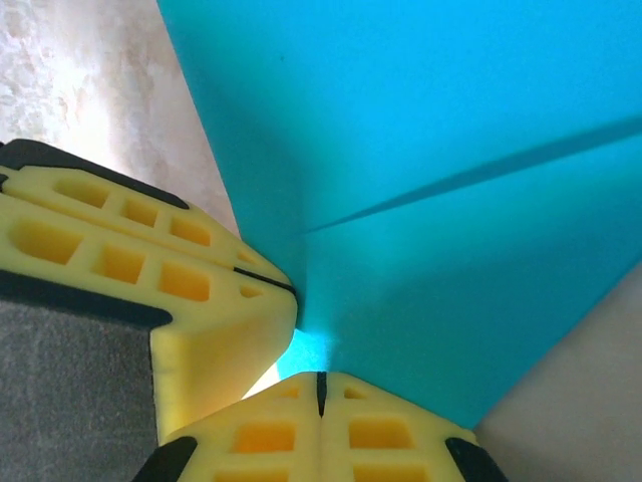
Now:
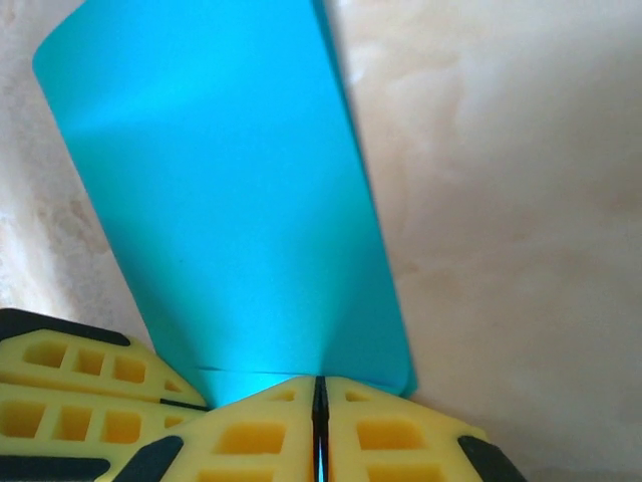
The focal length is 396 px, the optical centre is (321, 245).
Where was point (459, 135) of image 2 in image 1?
out of view
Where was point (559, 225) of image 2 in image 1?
out of view
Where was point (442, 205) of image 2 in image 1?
out of view
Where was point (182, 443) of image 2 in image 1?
on the gripper
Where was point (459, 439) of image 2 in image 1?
on the gripper
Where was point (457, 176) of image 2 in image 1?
out of view
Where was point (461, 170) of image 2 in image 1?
out of view
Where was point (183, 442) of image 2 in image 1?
on the gripper
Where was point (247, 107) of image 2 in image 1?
out of view
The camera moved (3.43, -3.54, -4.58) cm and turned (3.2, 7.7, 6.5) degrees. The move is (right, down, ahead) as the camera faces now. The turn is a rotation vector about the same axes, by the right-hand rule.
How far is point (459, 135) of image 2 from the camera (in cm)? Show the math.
Match in image 1: out of view, so can't triangulate
Depth by eye ≈ 6.2 cm
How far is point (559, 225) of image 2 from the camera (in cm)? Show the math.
Match in image 1: out of view, so can't triangulate
Depth by eye ≈ 5.7 cm
